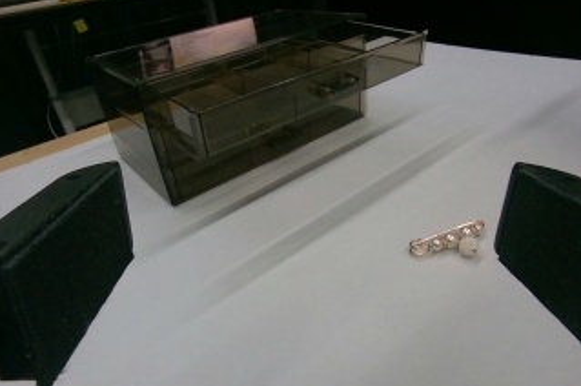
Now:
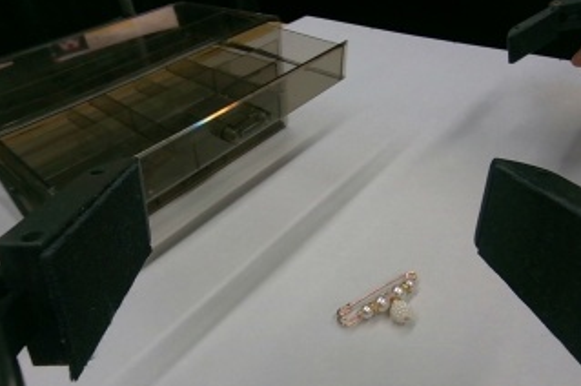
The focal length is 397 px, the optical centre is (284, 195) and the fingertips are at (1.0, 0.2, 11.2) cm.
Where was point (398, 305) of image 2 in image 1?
[467, 240]
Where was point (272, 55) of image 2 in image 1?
[356, 47]
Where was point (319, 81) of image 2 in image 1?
[399, 66]
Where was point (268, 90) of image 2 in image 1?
[357, 61]
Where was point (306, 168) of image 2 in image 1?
[383, 146]
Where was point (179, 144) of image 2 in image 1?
[285, 88]
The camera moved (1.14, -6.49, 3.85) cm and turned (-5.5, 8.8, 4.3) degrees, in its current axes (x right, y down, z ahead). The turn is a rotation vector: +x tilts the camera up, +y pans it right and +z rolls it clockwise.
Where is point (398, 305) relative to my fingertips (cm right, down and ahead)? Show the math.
Same point in image 1: (467, 240)
Lens distortion: small
Corrected for the turn = (467, 240) rotated by (5.5, -8.8, -4.3) degrees = (398, 189)
Shift in y = 189 - 305 = -116 px
Pixels from centre = 189 - 195 = -6 px
Depth = (focal length × move down - pixels from centre × move ahead) / shift = (397 × (-6.49) - (-6) × 3.85) / (-116) = (-2576.53 - (-23.1)) / (-116) = -2553.43 / (-116) = 22.0 cm
Right of the camera = (x - centre x) × depth / focal length = (398 - 284) × 22.0 / 397 = 6.3 cm
Down from the camera = (y - centre y) × depth / focal length = (305 - 195) × 22.0 / 397 = 6.1 cm
Offset = (right, down, depth) - fingertips = (6.3, 6.1, 22.0) - (1.0, 0.2, 11.2) = (5.3, 5.9, 10.8) cm
Between the fingers? no
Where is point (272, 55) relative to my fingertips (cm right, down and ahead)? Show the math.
Same point in image 1: (356, 47)
Lens distortion: small
Corrected for the turn = (356, 47) rotated by (5.5, -8.8, -4.3) degrees = (283, 1)
Shift in y = 1 - 55 = -54 px
Pixels from centre = 1 - 195 = -194 px
Depth = (focal length × move down - pixels from centre × move ahead) / shift = (397 × (-6.49) - (-194) × 3.85) / (-54) = (-2576.53 - (-746.9)) / (-54) = -1829.63 / (-54) = 33.9 cm
Right of the camera = (x - centre x) × depth / focal length = (272 - 284) × 33.9 / 397 = -1.0 cm
Down from the camera = (y - centre y) × depth / focal length = (55 - 195) × 33.9 / 397 = -12.0 cm
Offset = (right, down, depth) - fingertips = (-1.0, -12.0, 33.9) - (1.0, 0.2, 11.2) = (-2.0, -12.2, 22.7) cm
Between the fingers? no
